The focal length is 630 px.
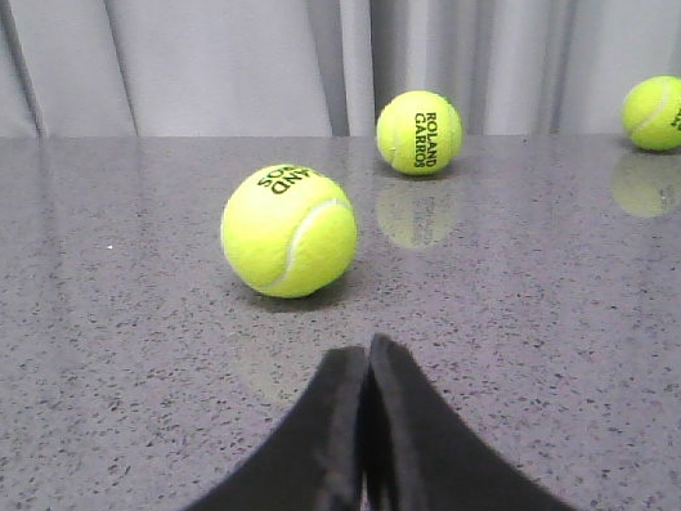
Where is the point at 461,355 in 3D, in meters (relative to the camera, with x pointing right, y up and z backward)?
(0.053, -0.044, -0.274)

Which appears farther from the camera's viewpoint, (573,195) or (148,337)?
(573,195)

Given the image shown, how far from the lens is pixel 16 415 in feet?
0.814

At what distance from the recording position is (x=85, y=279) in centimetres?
35.2

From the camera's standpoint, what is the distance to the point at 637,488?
204 mm

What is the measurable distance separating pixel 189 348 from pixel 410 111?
0.903 feet

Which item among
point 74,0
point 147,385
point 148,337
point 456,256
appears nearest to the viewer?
point 147,385

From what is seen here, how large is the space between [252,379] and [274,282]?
0.175 feet

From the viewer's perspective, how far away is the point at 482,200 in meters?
0.456

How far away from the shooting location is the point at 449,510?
65 mm

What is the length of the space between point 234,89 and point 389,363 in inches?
21.90

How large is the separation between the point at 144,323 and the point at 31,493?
4.16 inches

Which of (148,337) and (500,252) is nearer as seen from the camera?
(148,337)

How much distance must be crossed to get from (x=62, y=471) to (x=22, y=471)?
14 mm

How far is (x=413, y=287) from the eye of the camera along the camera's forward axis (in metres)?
0.334

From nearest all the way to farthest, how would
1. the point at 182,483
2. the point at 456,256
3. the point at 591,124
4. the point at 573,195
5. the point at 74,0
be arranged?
the point at 182,483 → the point at 456,256 → the point at 573,195 → the point at 74,0 → the point at 591,124

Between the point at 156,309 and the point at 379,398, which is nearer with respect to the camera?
the point at 379,398

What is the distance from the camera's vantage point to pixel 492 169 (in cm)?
52.4

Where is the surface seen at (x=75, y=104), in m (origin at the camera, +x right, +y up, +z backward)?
(-0.257, 0.147, -0.626)

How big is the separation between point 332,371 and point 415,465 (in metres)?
0.035

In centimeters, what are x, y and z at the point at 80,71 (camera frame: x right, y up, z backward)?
(-24.7, 17.5, -61.2)

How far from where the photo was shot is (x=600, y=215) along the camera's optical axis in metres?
0.422

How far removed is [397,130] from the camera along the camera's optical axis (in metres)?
0.484
